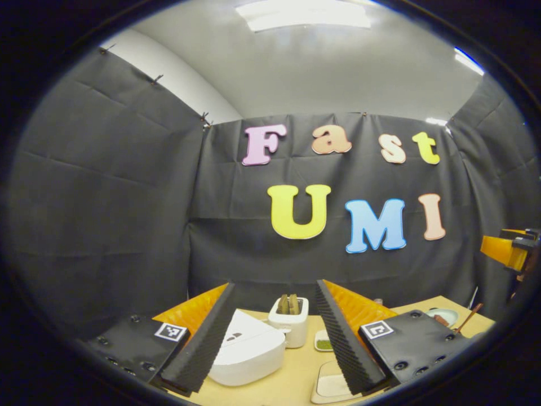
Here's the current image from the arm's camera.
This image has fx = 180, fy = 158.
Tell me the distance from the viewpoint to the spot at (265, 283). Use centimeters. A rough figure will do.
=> 90 centimeters
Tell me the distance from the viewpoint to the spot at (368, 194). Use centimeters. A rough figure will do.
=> 90 centimeters
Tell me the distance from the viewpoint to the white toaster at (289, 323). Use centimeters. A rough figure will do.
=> 46 centimeters
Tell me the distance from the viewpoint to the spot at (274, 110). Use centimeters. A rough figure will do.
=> 274 centimeters
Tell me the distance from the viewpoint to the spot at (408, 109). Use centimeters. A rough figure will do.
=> 184 centimeters
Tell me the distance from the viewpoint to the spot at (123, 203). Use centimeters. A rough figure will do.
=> 68 centimeters
